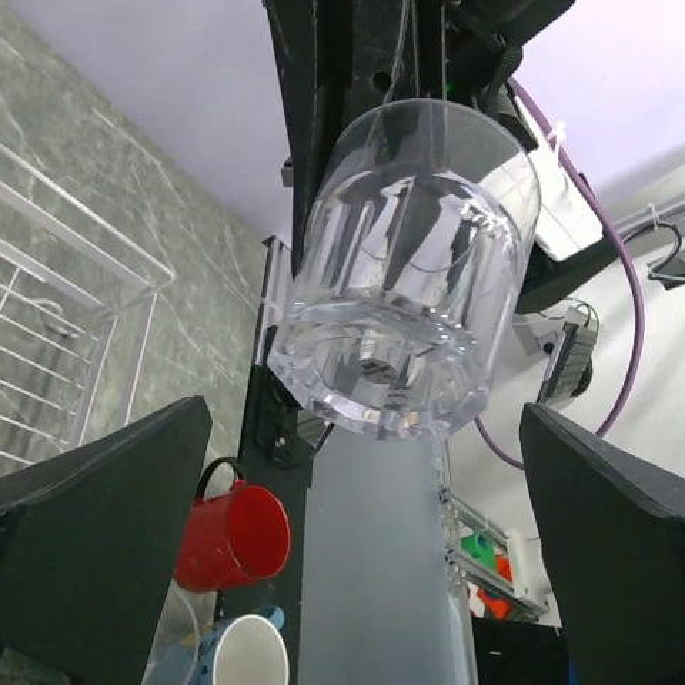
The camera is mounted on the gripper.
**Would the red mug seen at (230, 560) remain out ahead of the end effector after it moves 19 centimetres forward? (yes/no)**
no

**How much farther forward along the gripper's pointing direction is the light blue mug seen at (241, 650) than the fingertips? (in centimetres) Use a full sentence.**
Along where the gripper points, the separation between its tips and the light blue mug seen at (241, 650) is 1.4 centimetres.

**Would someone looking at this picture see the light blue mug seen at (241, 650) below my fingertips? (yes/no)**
Yes.

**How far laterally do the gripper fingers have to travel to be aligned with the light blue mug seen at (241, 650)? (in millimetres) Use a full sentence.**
The side offset from the fingertips to the light blue mug seen at (241, 650) works out to 111 millimetres to the left.

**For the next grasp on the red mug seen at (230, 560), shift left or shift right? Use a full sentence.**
To bring the tool in line with the red mug seen at (230, 560), nudge it left.

